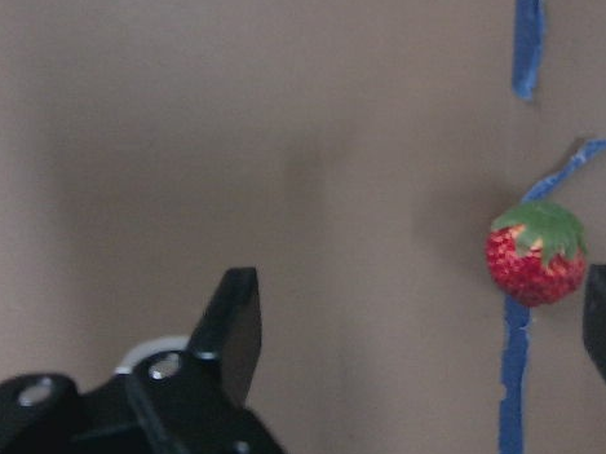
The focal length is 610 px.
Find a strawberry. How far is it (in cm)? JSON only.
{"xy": [535, 241], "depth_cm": 19.0}
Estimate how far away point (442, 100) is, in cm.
20.4
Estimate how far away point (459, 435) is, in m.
0.240
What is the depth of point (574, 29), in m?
0.199
